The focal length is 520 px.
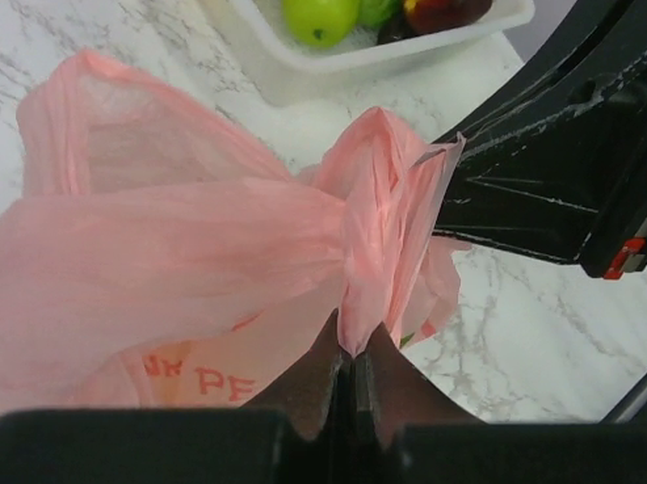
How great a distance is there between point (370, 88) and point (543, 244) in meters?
0.414

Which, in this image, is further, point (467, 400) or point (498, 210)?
point (467, 400)

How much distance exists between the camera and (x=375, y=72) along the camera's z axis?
54.7 cm

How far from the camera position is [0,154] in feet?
1.306

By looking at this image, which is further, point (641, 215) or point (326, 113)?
point (326, 113)

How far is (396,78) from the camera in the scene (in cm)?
58.6

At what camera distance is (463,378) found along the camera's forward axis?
1.510ft

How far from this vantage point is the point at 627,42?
0.485 feet

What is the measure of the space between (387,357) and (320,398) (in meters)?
0.025

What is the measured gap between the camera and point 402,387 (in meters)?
0.089

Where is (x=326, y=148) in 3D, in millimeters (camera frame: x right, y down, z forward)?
(3, -91, 509)

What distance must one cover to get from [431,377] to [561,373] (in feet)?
0.511

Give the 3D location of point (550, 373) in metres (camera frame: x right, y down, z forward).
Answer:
(0.228, 0.132, 0.498)

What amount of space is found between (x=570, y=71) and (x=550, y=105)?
18mm

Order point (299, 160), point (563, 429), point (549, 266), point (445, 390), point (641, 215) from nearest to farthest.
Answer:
point (563, 429)
point (641, 215)
point (445, 390)
point (299, 160)
point (549, 266)

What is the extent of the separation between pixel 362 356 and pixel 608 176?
0.121m

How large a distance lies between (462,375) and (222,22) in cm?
40.0

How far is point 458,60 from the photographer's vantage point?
2.100 feet

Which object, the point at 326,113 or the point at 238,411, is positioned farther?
the point at 326,113

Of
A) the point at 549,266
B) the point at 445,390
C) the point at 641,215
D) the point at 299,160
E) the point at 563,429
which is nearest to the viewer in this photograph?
the point at 563,429

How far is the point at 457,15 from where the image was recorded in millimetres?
491

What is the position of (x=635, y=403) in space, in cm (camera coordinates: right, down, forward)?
(33.2, 17.2, 51.7)

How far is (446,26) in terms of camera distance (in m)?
0.499
